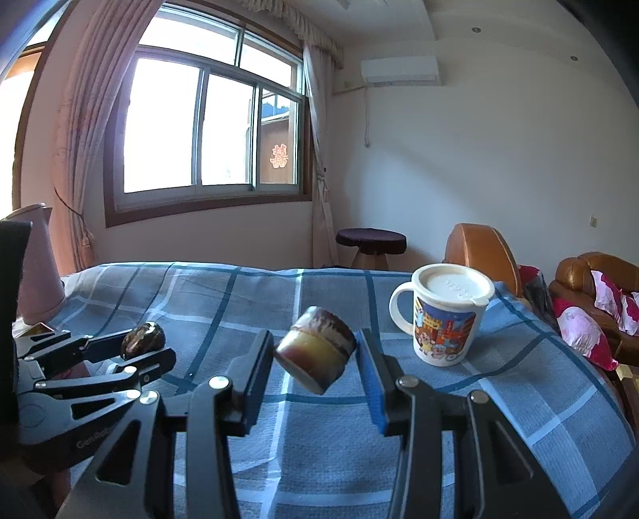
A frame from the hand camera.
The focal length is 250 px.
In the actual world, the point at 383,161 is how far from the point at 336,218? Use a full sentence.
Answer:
The point at 383,161 and the point at 336,218 are 82.6 cm apart.
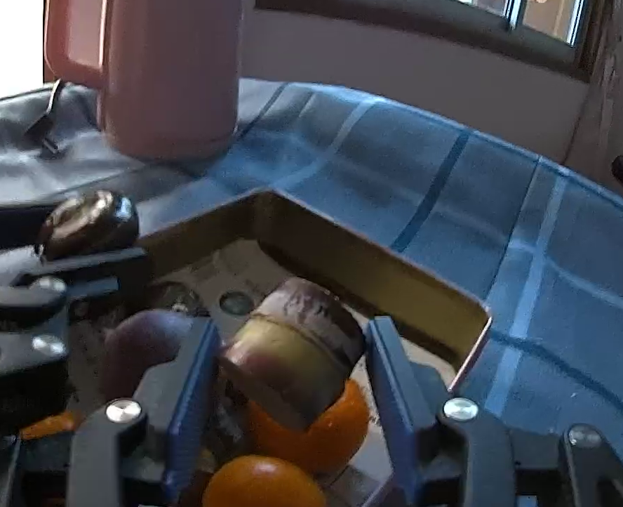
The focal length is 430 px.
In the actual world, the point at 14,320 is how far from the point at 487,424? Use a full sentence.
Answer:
The point at 14,320 and the point at 487,424 are 10.6 cm apart.
